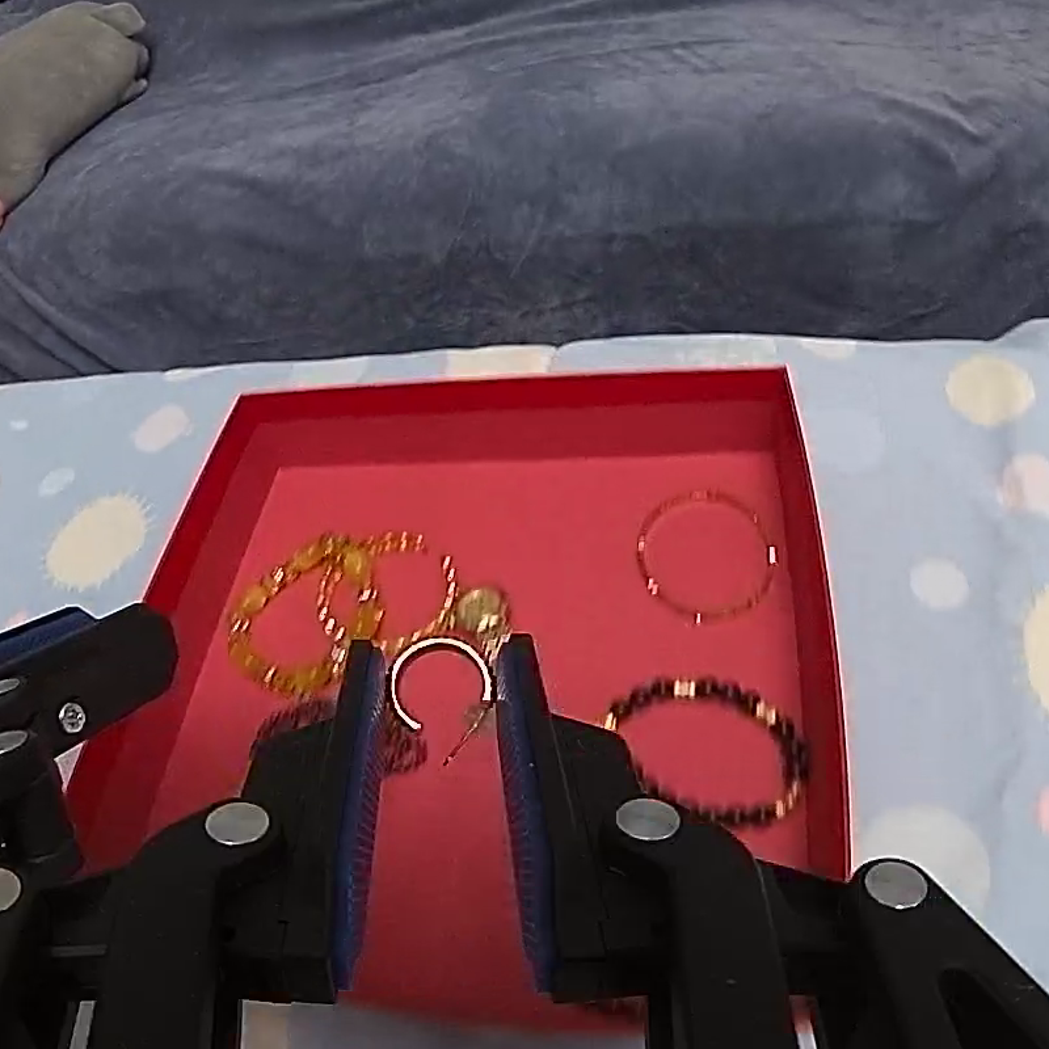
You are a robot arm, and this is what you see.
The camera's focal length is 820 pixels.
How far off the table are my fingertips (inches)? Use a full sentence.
The fingertips are 5.6 in off the table.
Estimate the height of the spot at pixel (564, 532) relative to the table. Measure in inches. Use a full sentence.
The spot at pixel (564, 532) is 0.0 in above the table.
